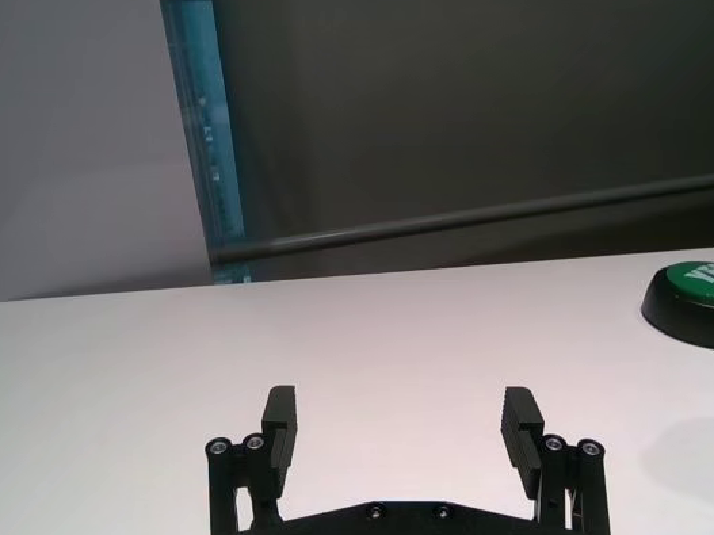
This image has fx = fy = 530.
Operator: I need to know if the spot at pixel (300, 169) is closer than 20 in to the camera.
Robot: No
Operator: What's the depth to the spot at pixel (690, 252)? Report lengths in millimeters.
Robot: 510 mm
